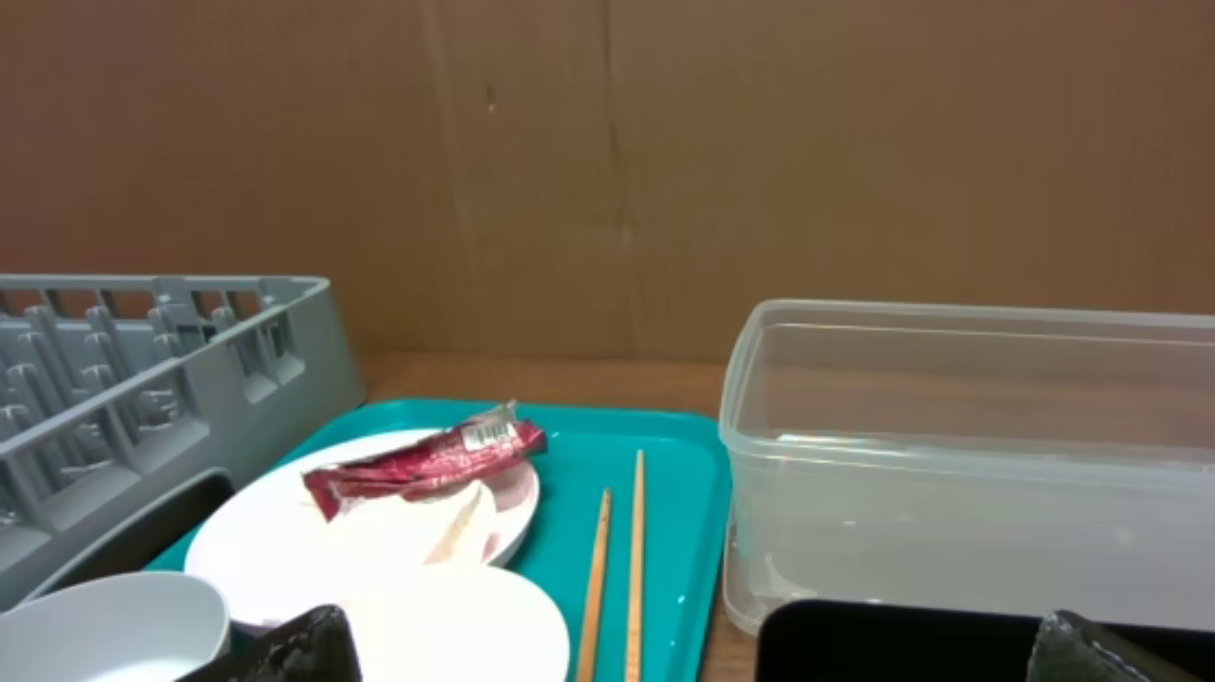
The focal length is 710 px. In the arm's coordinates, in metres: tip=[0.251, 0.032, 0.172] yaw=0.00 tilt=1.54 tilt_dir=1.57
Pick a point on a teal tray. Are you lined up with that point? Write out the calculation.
Teal tray: at (596, 435)
Going straight down, the gripper lands: below the image
Offset right in the image ≈ -0.075 m
Offset up in the image ≈ 0.376 m
Image right, in the arm's axes = (cos(yaw), sin(yaw)) = (cos(0.00), sin(0.00)) = (1.000, 0.000)
Image up, in the arm's axes = (-sin(yaw), cos(yaw)) = (0.000, 1.000)
Move = offset right × image right + offset up × image up = -0.075 × (1.000, 0.000) + 0.376 × (0.000, 1.000) = (-0.075, 0.376) m
Target = tip + move = (0.251, 0.032) + (-0.075, 0.376) = (0.176, 0.408) m
Length of the move = √((-0.075)² + 0.376²) = 0.383 m
Lined up (within 0.02 m)? 0.383 ≥ 0.02, so no
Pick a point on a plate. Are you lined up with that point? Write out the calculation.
Plate: at (264, 546)
Going straight down, the gripper lands: below the image
Offset right in the image ≈ -0.247 m
Offset up in the image ≈ 0.245 m
Image right, in the arm's axes = (cos(yaw), sin(yaw)) = (cos(0.00), sin(0.00)) = (1.000, 0.000)
Image up, in the arm's axes = (-sin(yaw), cos(yaw)) = (0.000, 1.000)
Move = offset right × image right + offset up × image up = -0.247 × (1.000, 0.000) + 0.245 × (0.000, 1.000) = (-0.247, 0.245) m
Target = tip + move = (0.251, 0.032) + (-0.247, 0.245) = (0.004, 0.277) m
Length of the move = √((-0.247)² + 0.245²) = 0.348 m
Lined up (within 0.02 m)? 0.348 ≥ 0.02, so no
